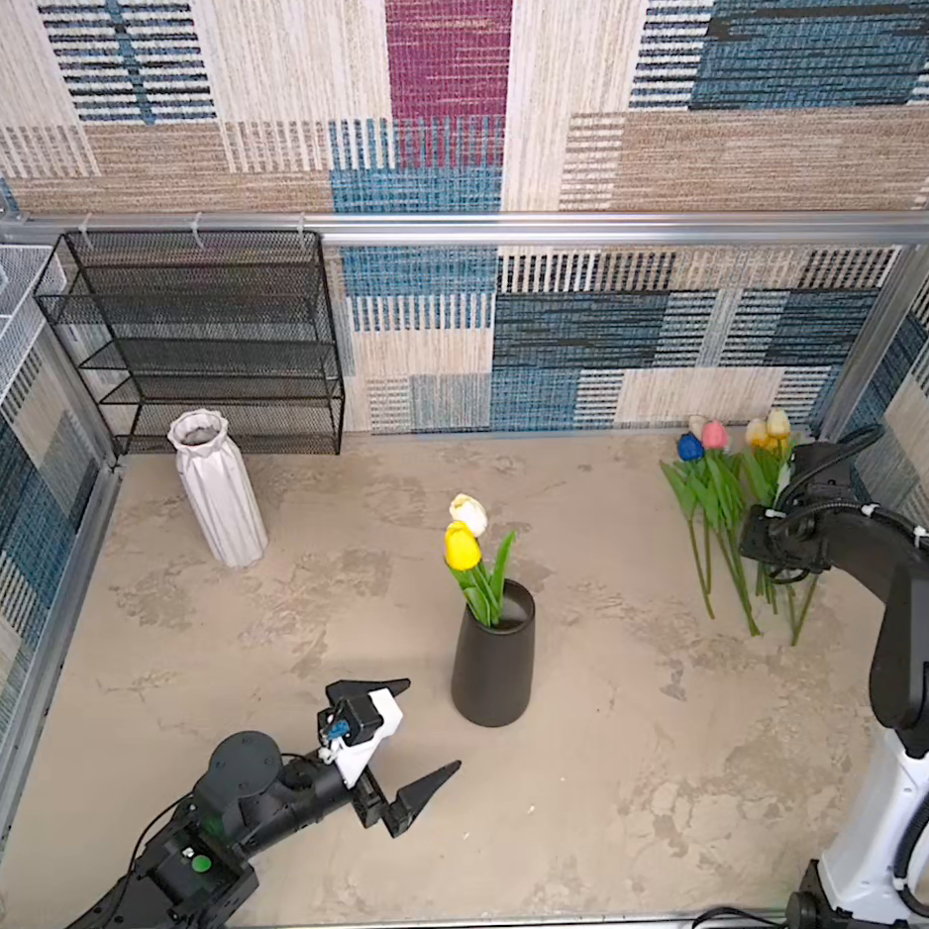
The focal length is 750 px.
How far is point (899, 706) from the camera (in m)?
0.55
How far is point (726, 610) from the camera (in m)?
1.04
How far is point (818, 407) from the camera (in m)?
1.26
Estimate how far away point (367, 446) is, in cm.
123.8
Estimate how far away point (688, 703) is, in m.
0.95
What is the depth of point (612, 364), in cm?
119.2
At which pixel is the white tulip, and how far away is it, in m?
(490, 589), 0.782 m
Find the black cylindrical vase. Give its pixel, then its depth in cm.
(490, 674), 91.3 cm
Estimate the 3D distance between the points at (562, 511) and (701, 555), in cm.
21.1
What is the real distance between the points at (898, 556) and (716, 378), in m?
0.65
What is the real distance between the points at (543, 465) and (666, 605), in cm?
30.1
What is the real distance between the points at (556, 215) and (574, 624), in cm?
54.3
